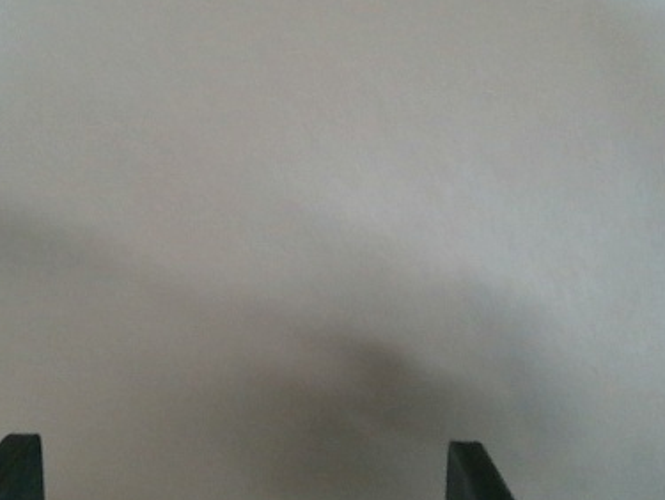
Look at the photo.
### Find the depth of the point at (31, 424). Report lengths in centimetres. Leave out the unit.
38.2

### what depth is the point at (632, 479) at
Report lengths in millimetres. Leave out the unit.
485

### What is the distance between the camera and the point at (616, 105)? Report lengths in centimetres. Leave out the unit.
44.0

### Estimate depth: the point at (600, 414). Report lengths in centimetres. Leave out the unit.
47.1

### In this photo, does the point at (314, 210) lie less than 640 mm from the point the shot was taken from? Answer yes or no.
Yes

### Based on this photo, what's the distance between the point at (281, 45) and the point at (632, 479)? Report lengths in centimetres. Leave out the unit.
37.1

